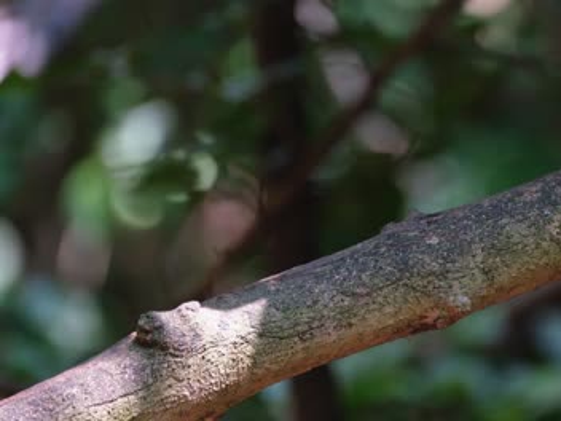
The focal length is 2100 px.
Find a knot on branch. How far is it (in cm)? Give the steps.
Pixel: (168, 327)
Edge pixels: (134, 340), (200, 306)
Span in the image = sqrt((200 - 134)^2 + (340 - 306)^2) = 74 px
Physical span: about 2.4 cm
Distance from the camera = focal length * physical span / span in the image = 2100 * 2.4 / 74 = 68.1 cm
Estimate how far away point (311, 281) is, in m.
0.70
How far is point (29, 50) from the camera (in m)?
0.85
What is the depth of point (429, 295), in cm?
71.1
